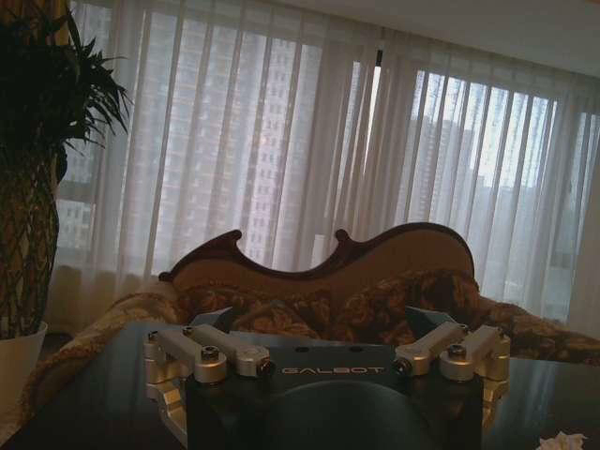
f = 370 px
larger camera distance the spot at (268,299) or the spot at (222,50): the spot at (222,50)
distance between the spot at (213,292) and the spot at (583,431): 1.37 m
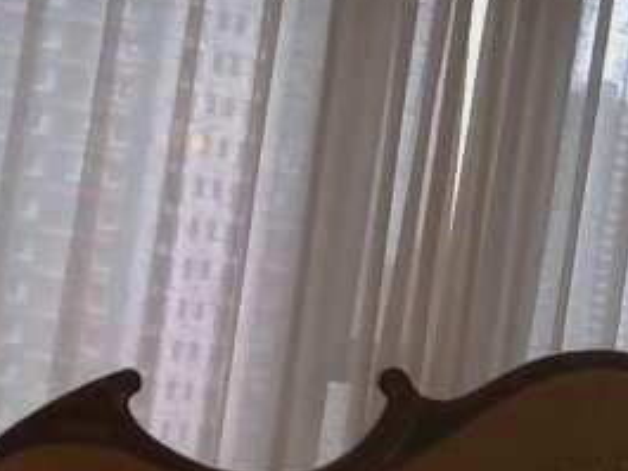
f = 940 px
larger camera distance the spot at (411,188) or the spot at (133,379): the spot at (411,188)
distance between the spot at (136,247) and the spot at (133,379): 0.65 m
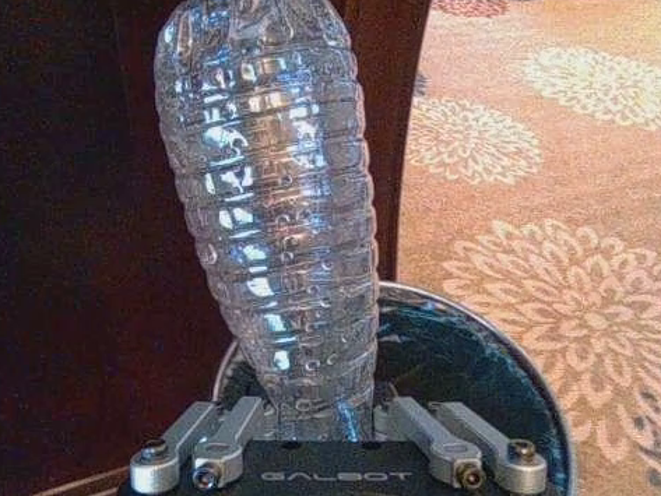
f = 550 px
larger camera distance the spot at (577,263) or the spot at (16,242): the spot at (577,263)
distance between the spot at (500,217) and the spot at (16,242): 0.73 m
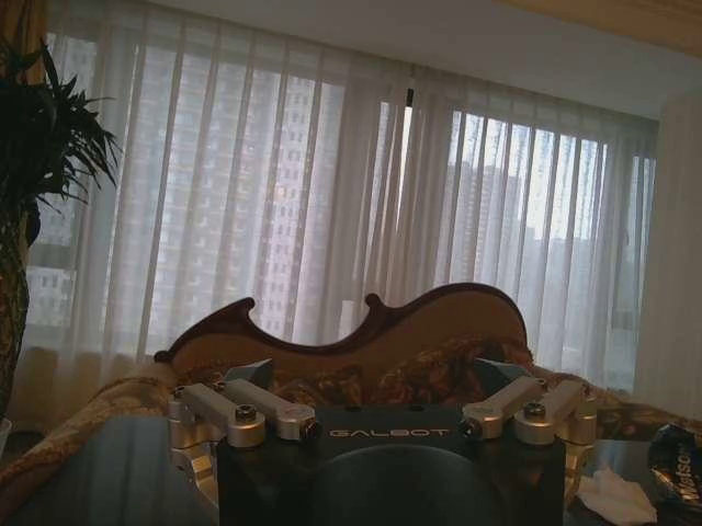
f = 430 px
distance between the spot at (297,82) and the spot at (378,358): 1.63 m
